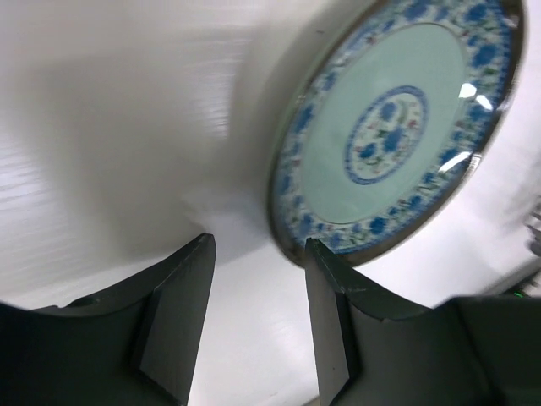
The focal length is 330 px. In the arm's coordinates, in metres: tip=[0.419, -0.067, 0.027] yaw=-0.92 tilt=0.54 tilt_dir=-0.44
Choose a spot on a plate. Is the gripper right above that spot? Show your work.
Plate: pixel (395, 117)
Spot straight below the gripper: (245, 227)
Gap right in the image ≈ 0.077 m
Gap up in the image ≈ 0.042 m
Image right, in the arm's axes = (cos(yaw), sin(yaw)) = (cos(-0.92), sin(-0.92)) = (0.606, -0.796)
Image up, in the arm's axes = (-sin(yaw), cos(yaw)) = (0.796, 0.606)
Move = gap right × image right + gap up × image up = 0.077 × (0.606, -0.796) + 0.042 × (0.796, 0.606) = (0.080, -0.036) m
New position = tip + move = (0.419, -0.067) + (0.080, -0.036) = (0.499, -0.103) m
Distance to move = √(0.080² + (-0.036)²) = 0.088 m
Lined up (within 0.02 m)? 0.088 ≥ 0.02, so no
